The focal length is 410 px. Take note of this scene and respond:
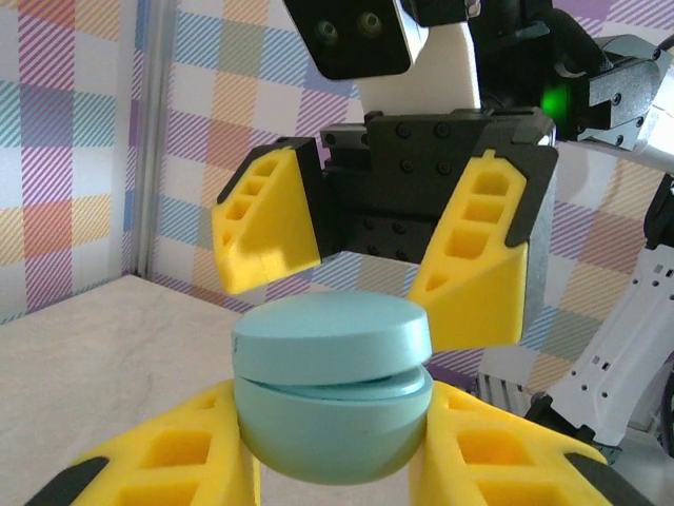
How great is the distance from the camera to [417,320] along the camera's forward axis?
0.241ft

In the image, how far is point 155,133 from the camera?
809mm

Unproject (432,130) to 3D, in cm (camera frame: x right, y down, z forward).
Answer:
(3.8, -4.7, 15.7)

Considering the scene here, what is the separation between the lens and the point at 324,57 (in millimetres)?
152

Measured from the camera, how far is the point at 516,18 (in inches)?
7.99

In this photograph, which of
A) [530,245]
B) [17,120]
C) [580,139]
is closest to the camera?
[530,245]

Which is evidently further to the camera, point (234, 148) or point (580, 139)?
point (234, 148)

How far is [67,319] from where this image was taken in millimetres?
651

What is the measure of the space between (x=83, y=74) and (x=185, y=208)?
29.5cm

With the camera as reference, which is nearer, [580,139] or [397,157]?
[397,157]

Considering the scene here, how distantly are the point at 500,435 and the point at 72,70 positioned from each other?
0.779 m

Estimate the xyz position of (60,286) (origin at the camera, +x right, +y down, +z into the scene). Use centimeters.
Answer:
(-48.0, 5.6, 72.7)

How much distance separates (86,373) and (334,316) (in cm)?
59.0

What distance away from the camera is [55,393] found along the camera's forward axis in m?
0.502

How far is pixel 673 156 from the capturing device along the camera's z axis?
299mm

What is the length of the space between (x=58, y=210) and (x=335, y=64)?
0.696 m

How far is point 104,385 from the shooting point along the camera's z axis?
53.4 centimetres

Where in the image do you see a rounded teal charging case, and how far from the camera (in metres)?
(332, 391), 0.066 metres
